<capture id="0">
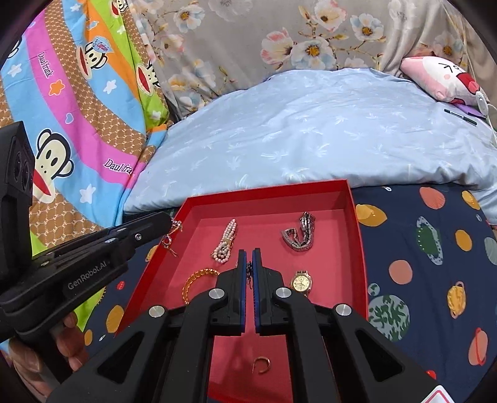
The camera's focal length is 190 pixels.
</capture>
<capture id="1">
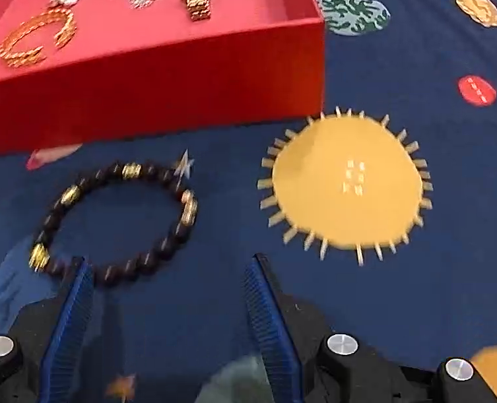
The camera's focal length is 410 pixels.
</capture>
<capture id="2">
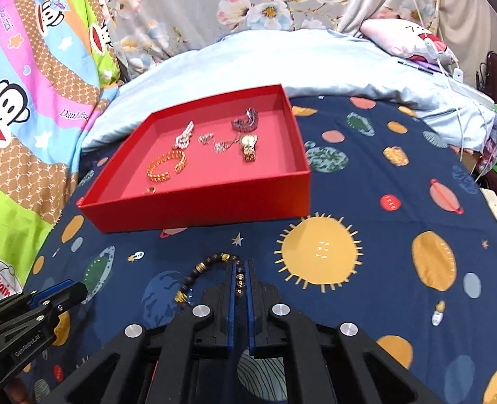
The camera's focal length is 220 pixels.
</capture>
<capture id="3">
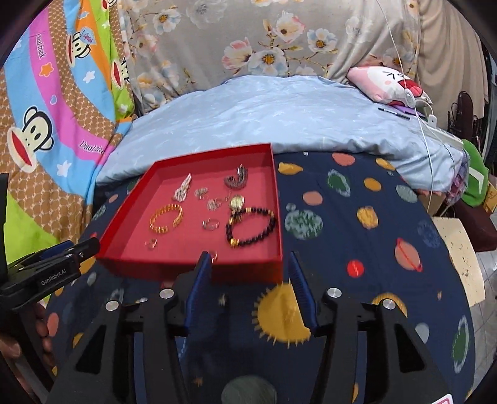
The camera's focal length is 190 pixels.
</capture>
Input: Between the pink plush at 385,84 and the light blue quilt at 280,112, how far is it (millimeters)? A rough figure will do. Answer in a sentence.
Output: The distance is about 589mm.
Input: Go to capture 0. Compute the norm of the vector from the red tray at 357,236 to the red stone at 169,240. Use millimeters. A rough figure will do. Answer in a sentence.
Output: I get 234mm.
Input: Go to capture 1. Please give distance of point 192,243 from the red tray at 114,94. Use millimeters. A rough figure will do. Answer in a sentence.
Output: I get 69mm.
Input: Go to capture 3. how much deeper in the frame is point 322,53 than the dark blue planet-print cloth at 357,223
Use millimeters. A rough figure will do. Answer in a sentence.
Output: It's 512mm deeper.
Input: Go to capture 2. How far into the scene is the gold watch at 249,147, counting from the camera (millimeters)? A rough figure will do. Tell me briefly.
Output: 263mm, roughly.
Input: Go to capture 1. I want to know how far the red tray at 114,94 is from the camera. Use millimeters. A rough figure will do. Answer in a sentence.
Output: It's about 157mm away.
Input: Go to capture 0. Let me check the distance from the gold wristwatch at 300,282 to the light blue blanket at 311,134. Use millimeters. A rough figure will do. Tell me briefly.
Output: About 297mm apart.
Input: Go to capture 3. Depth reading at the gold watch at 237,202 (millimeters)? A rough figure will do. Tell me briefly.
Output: 278mm or so.
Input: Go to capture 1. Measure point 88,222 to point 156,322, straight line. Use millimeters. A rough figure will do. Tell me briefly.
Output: About 54mm.
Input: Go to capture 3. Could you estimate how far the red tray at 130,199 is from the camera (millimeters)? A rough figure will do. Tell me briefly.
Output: 283mm, roughly.
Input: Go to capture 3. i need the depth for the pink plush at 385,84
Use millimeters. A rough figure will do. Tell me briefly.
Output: 563mm, roughly.
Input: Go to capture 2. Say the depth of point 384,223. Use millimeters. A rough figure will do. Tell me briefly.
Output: Roughly 167mm from the viewpoint.
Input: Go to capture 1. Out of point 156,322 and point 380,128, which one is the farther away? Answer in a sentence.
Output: Point 380,128 sits farther back.
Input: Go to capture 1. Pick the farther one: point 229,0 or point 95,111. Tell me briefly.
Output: Farther: point 229,0
